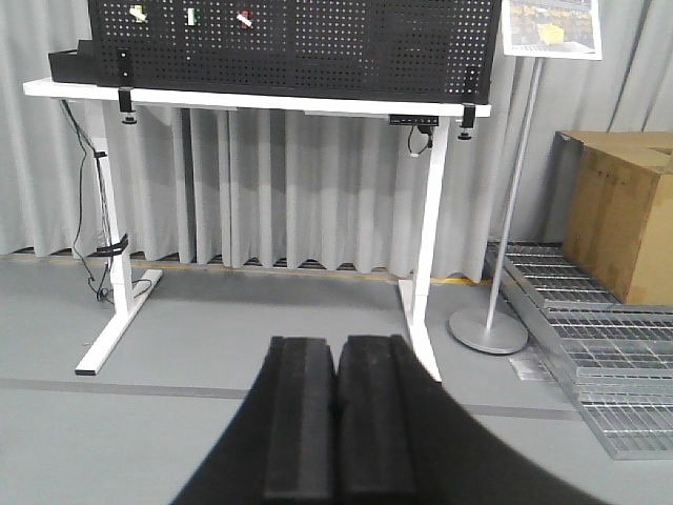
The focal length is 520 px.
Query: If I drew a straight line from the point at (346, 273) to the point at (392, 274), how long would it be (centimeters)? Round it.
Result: 21 centimeters
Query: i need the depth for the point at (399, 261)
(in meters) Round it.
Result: 2.26 meters
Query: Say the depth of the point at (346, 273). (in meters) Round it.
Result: 2.28 meters
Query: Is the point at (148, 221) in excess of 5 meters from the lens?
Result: no
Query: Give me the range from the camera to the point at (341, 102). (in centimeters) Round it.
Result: 133 centimeters
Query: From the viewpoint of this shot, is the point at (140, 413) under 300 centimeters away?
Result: yes
